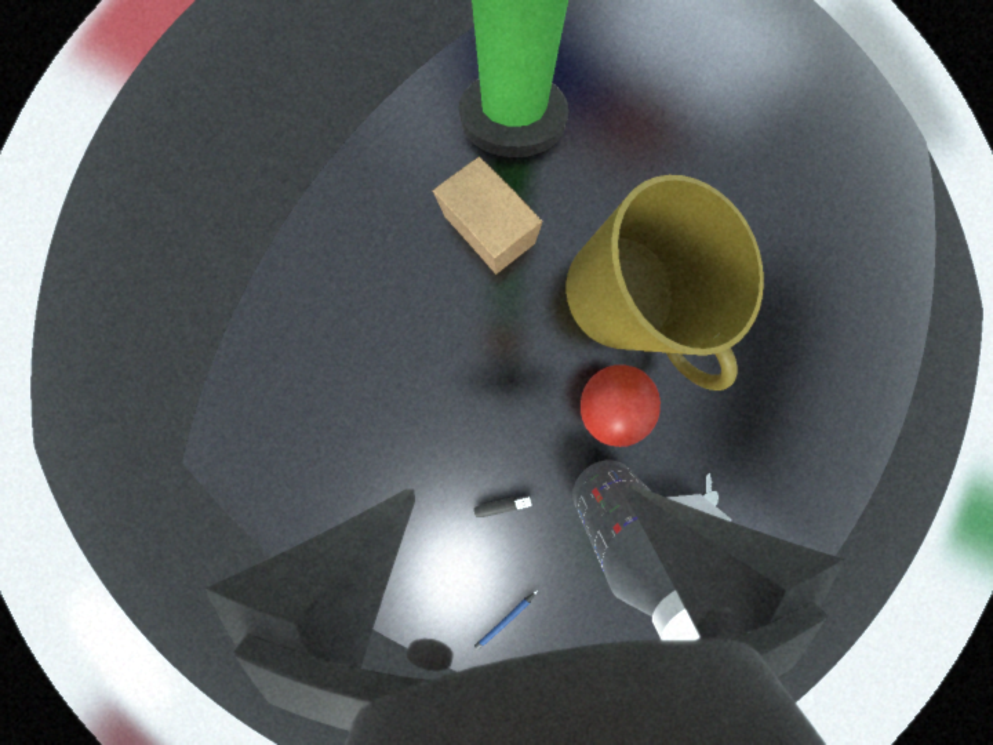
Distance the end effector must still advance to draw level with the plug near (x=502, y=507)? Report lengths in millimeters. 129
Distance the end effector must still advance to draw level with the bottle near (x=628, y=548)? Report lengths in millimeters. 29
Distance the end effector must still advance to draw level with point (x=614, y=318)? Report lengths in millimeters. 58
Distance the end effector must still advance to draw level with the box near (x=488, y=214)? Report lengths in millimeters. 91
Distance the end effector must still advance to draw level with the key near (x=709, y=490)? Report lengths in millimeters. 134
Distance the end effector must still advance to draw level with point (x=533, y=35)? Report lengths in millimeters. 24
